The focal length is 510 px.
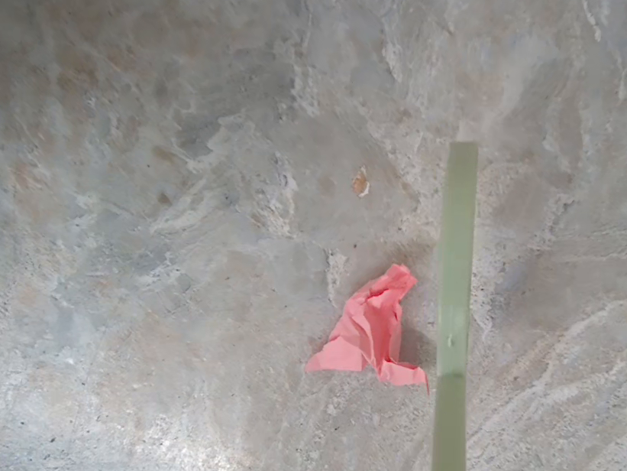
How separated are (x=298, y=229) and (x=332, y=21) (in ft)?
0.277

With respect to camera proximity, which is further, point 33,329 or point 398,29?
point 33,329

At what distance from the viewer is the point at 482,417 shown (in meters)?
0.255

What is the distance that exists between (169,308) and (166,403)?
4.5 centimetres

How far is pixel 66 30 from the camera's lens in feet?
0.833

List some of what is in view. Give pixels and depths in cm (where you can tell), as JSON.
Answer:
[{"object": "thin pale green brush", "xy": [452, 296]}, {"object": "pink scrap", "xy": [372, 330], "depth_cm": 25.3}]

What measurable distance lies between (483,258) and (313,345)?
0.094 metres

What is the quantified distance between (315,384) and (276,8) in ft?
0.518

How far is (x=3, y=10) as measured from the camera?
255 millimetres

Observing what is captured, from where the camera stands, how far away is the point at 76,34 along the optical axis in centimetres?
25.4

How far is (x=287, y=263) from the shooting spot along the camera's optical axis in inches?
10.06

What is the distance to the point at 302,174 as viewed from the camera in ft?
0.826

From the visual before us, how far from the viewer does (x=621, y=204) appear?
0.242m

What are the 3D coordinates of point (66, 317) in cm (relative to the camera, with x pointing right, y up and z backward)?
(-10.9, -3.8, -26.4)

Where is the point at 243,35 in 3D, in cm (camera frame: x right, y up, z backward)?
(-2.6, 7.5, -24.9)

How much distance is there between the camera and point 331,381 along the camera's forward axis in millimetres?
259

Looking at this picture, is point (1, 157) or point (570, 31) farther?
point (1, 157)
